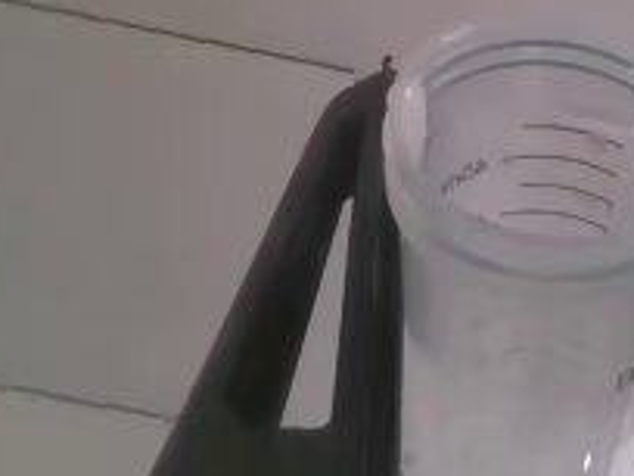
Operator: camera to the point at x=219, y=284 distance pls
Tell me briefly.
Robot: Roughly 1.054 meters from the viewpoint.
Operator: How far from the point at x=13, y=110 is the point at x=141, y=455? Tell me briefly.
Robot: Somewhere around 0.384 meters.
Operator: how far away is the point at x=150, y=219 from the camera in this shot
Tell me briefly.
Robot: 1.069 meters, roughly.
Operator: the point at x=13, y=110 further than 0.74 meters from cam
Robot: yes
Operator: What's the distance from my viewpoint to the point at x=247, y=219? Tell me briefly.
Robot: It's 1.069 meters away.
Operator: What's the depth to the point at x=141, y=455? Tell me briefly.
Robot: Roughly 0.983 meters.
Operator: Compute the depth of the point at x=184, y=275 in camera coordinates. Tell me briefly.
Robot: 1.056 meters or so.
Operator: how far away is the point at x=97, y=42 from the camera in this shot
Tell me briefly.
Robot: 1.104 meters or so.
